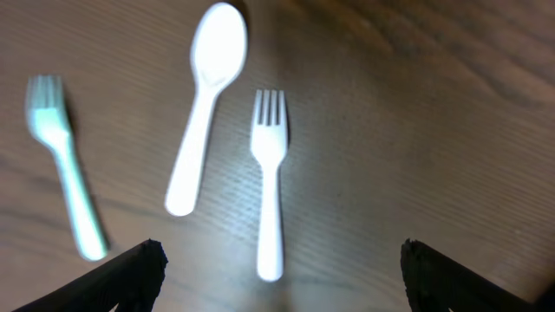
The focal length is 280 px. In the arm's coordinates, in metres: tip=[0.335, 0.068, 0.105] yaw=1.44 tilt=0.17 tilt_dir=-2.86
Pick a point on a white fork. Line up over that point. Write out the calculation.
White fork: pixel (269, 134)
Going straight down, the gripper lands at: (290, 155)
Gap right in the picture ≈ -0.014 m
Gap up in the picture ≈ 0.017 m
Picture right, in the arm's axes = (cos(yaw), sin(yaw)) = (cos(1.44), sin(1.44)) = (0.130, 0.991)
Picture up, in the arm's axes = (-sin(yaw), cos(yaw)) = (-0.991, 0.130)
Move = gap right × picture right + gap up × picture up = -0.014 × (0.130, 0.991) + 0.017 × (-0.991, 0.130) = (-0.019, -0.012) m
Target = tip + move = (0.335, 0.068) + (-0.019, -0.012) = (0.316, 0.056) m
Length of the move = √((-0.019)² + (-0.012)²) = 0.022 m
Lined up to begin with (within 0.02 m)? 0.022 ≥ 0.02, so no
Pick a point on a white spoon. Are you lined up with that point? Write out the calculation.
White spoon: pixel (218, 48)
Going straight down, the gripper lands at: (290, 155)
Gap right in the picture ≈ -0.048 m
Gap up in the picture ≈ 0.073 m
Picture right, in the arm's axes = (cos(yaw), sin(yaw)) = (cos(1.44), sin(1.44)) = (0.130, 0.991)
Picture up, in the arm's axes = (-sin(yaw), cos(yaw)) = (-0.991, 0.130)
Move = gap right × picture right + gap up × picture up = -0.048 × (0.130, 0.991) + 0.073 × (-0.991, 0.130) = (-0.079, -0.038) m
Target = tip + move = (0.335, 0.068) + (-0.079, -0.038) = (0.256, 0.030) m
Length of the move = √((-0.079)² + (-0.038)²) = 0.088 m
Lined up (within 0.02 m)? 0.088 ≥ 0.02, so no
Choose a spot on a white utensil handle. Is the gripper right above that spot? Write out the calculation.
White utensil handle: pixel (270, 237)
Going straight down, the gripper lands at: (290, 155)
Gap right in the picture ≈ -0.014 m
Gap up in the picture ≈ -0.069 m
Picture right, in the arm's axes = (cos(yaw), sin(yaw)) = (cos(1.44), sin(1.44)) = (0.130, 0.991)
Picture up, in the arm's axes = (-sin(yaw), cos(yaw)) = (-0.991, 0.130)
Move = gap right × picture right + gap up × picture up = -0.014 × (0.130, 0.991) + (-0.069) × (-0.991, 0.130) = (0.067, -0.023) m
Target = tip + move = (0.335, 0.068) + (0.067, -0.023) = (0.402, 0.045) m
Length of the move = √(0.067² + (-0.023)²) = 0.071 m
Lined up (within 0.02 m)? 0.071 ≥ 0.02, so no
